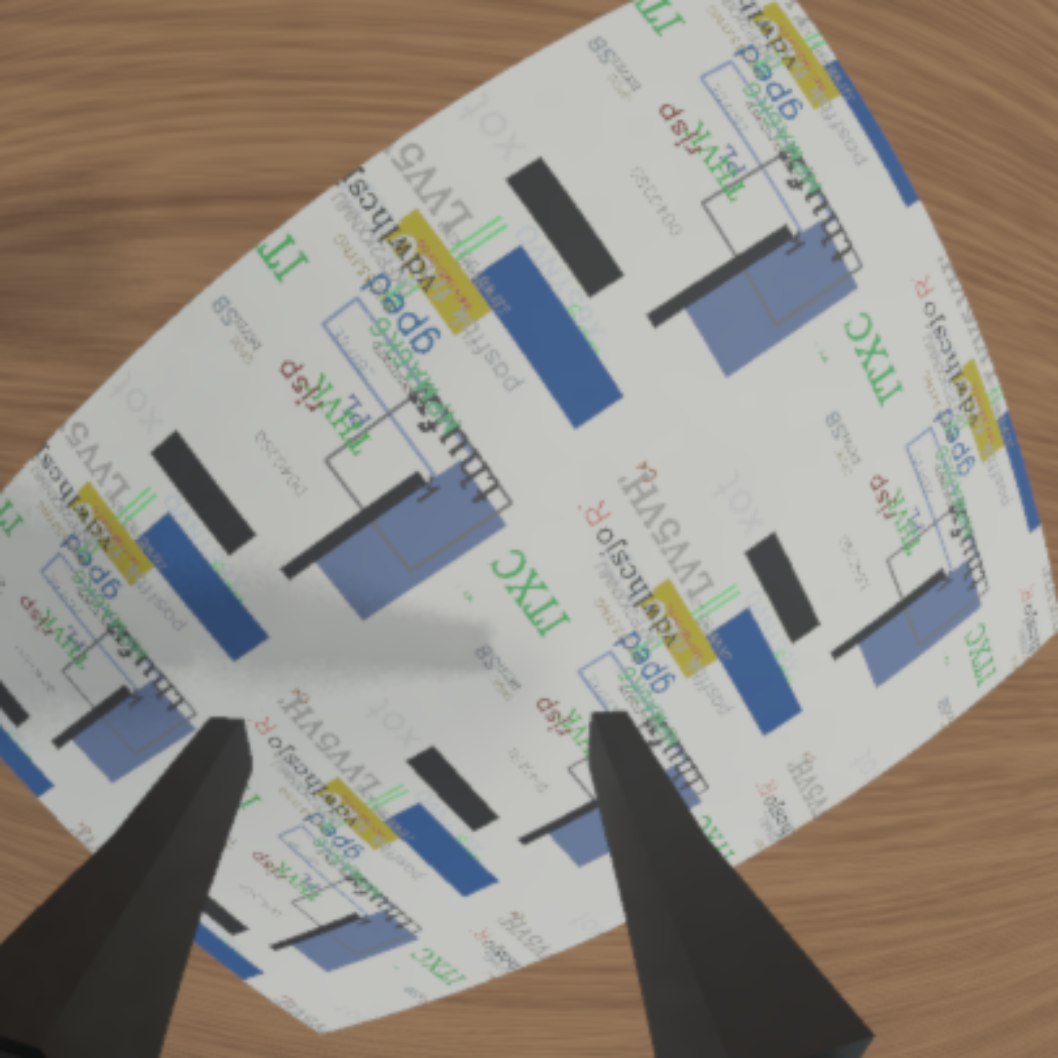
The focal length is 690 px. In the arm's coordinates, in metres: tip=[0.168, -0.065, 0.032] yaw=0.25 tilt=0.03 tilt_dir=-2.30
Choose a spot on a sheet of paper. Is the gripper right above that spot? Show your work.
Sheet of paper: at (519, 509)
Going straight down, the gripper lands at: (427, 656)
Offset right in the picture ≈ 0.022 m
Offset up in the picture ≈ 0.036 m
Picture right, in the arm's axes = (cos(yaw), sin(yaw)) = (cos(0.25), sin(0.25)) = (0.969, 0.247)
Picture up, in the arm's axes = (-sin(yaw), cos(yaw)) = (-0.247, 0.969)
Move = offset right × picture right + offset up × picture up = 0.022 × (0.969, 0.247) + 0.036 × (-0.247, 0.969) = (0.012, 0.040) m
New position = tip + move = (0.168, -0.065) + (0.012, 0.040) = (0.180, -0.025) m
Length of the move = √(0.012² + 0.040²) = 0.042 m
Lined up (within 0.02 m)? 0.042 ≥ 0.02, so no
